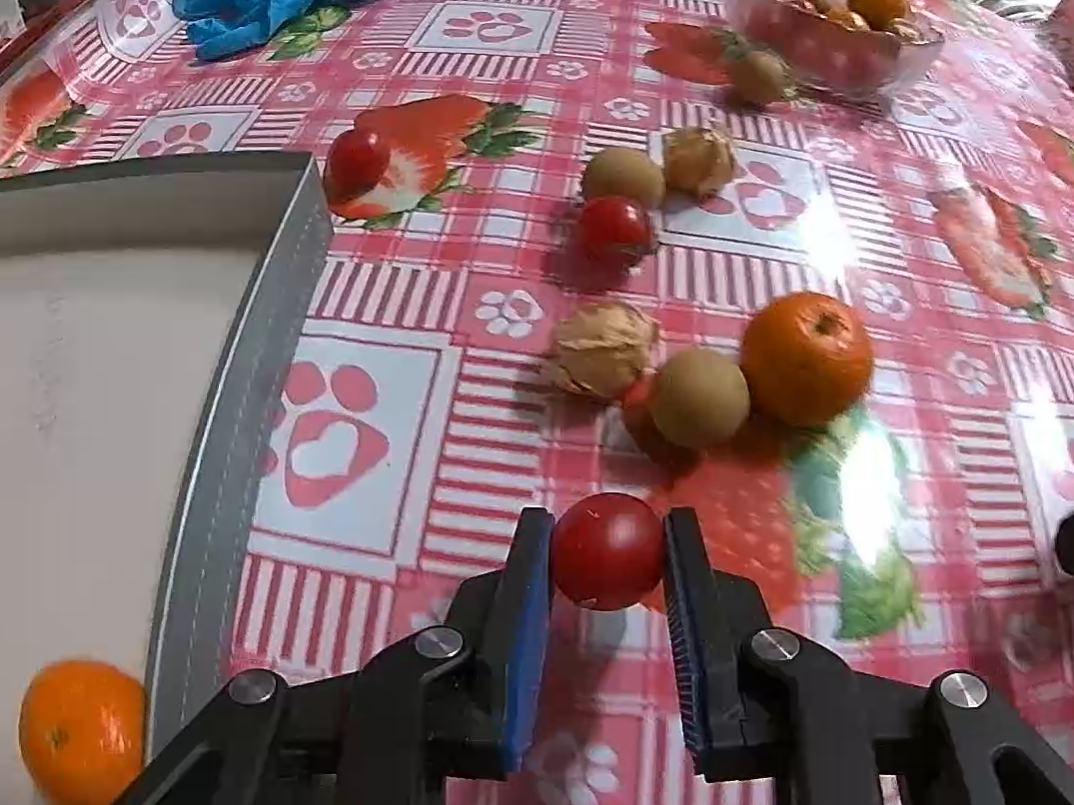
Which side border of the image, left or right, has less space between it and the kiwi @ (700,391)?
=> right
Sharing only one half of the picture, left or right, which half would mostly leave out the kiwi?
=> left
